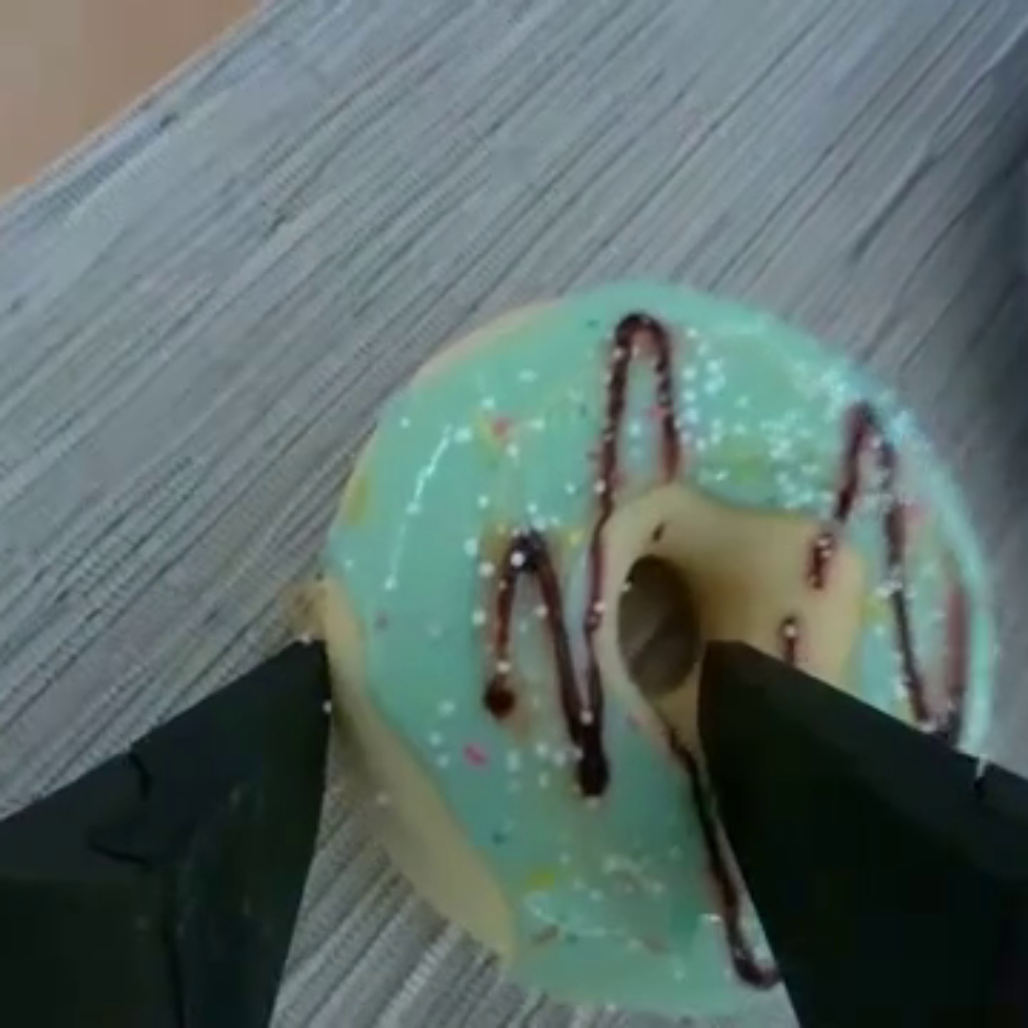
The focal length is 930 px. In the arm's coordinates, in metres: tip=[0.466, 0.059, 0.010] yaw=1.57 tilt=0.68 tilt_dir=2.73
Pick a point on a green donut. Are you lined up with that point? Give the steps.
Green donut: at (658, 612)
Going straight down, the gripper lands at: (494, 685)
Offset right in the picture ≈ 0.019 m
Offset up in the picture ≈ 0.009 m
Picture right, in the arm's axes = (cos(yaw), sin(yaw)) = (cos(1.57), sin(1.57)) = (0.001, 1.000)
Picture up, in the arm's axes = (-sin(yaw), cos(yaw)) = (-1.000, 0.001)
Move = offset right · picture right + offset up · picture up = 0.019 · (0.001, 1.000) + 0.009 · (-1.000, 0.001) = (-0.009, 0.019) m
Goal = tip + move = (0.466, 0.059) + (-0.009, 0.019) = (0.457, 0.078) m
Length of the move = √((-0.009)² + 0.019²) = 0.021 m
Lined up (within 0.02 m)? 0.021 ≥ 0.02, so no
